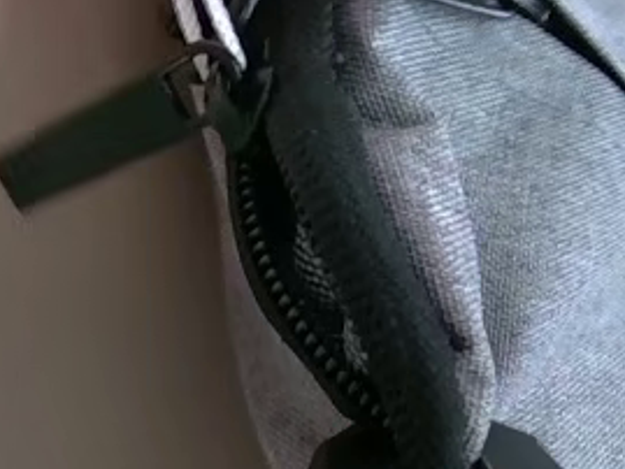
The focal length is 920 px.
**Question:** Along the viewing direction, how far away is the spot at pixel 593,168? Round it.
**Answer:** Roughly 13 centimetres.

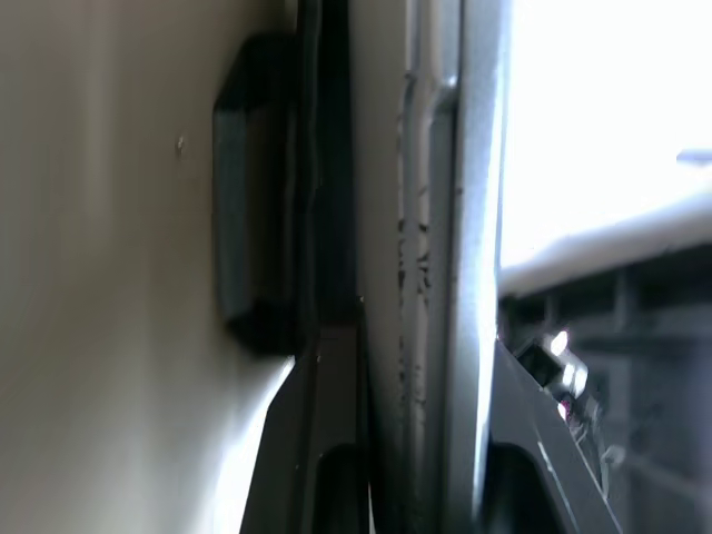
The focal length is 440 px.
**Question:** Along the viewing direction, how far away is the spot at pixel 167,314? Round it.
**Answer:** Roughly 9 centimetres.

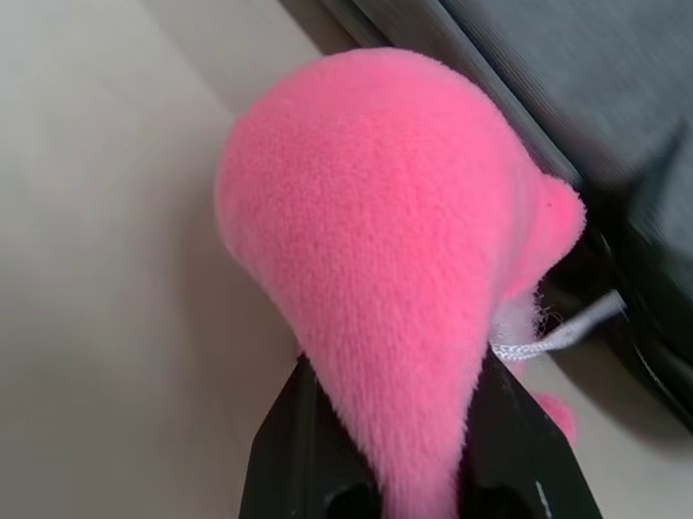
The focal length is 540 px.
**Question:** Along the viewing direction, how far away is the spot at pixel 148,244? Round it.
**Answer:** Roughly 11 centimetres.

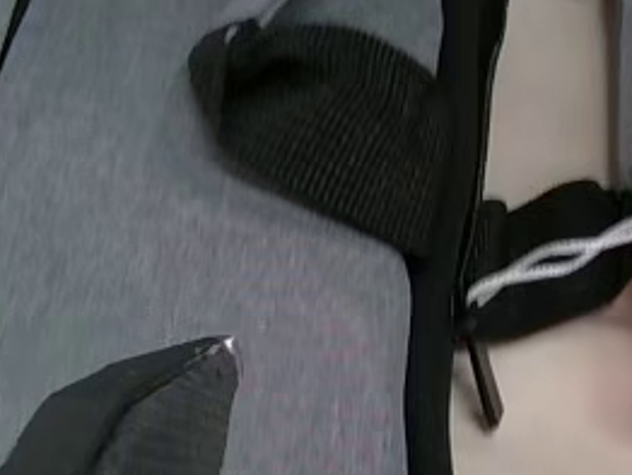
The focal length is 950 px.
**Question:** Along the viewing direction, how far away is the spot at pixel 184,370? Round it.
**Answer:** Roughly 9 centimetres.

